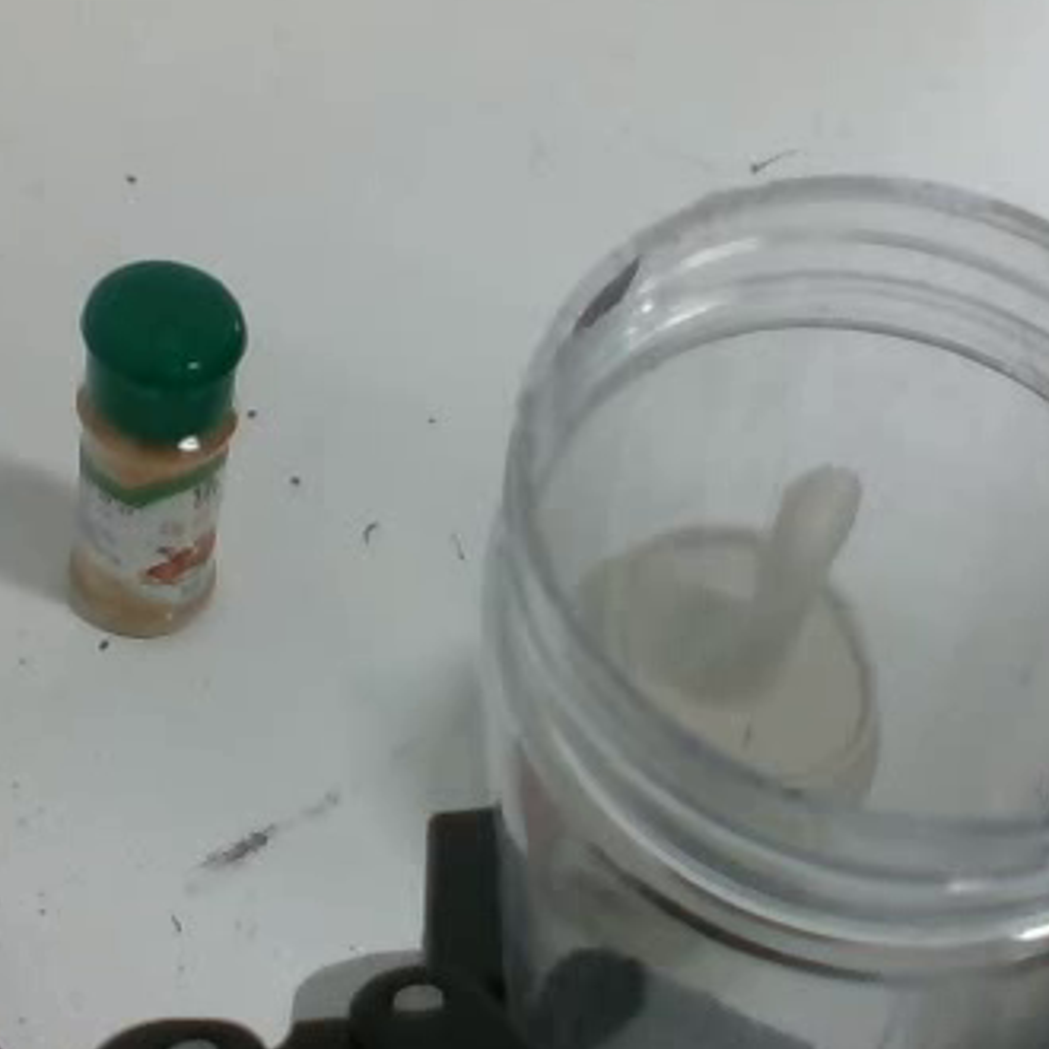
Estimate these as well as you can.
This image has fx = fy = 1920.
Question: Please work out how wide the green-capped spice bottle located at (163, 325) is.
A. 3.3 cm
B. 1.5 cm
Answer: A.

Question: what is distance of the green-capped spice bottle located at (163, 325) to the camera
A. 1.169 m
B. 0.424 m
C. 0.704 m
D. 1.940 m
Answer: B.

